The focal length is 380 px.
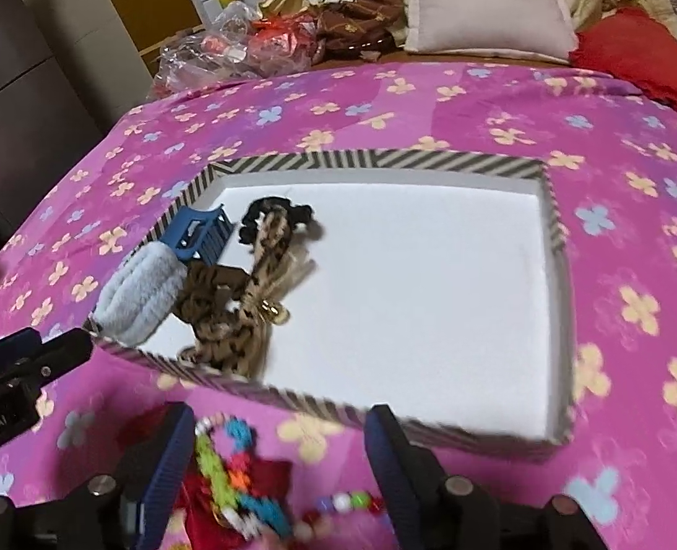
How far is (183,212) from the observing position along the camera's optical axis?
329 millimetres

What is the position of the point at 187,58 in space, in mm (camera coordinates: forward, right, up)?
(753, -333, 534)

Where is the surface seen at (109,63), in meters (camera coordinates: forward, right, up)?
(1.233, -0.925, 0.958)

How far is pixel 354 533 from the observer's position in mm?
155

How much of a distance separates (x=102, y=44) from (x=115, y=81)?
19.7 centimetres

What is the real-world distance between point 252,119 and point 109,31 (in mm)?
1232

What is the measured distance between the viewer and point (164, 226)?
326 mm

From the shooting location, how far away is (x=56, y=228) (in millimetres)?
492

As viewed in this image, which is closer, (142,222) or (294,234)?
(294,234)

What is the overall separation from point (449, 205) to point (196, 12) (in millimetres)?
1225

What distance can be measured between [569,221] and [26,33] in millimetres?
1617

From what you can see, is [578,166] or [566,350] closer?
[566,350]

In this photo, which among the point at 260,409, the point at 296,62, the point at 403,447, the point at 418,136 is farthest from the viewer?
the point at 296,62

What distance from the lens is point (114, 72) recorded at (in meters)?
1.26

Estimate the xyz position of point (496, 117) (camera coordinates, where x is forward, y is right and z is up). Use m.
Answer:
(0.398, 0.194, 0.189)

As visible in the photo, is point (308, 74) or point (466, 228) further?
point (308, 74)

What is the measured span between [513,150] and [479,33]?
521 millimetres

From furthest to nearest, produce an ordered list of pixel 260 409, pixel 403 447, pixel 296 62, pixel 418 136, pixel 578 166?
pixel 296 62 > pixel 418 136 > pixel 578 166 > pixel 260 409 > pixel 403 447

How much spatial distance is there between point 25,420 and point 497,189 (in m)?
0.35

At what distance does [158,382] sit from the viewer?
0.24 metres

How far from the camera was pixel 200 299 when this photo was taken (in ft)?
0.82

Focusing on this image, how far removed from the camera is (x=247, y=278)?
25.6 cm

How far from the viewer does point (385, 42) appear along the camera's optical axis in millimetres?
760
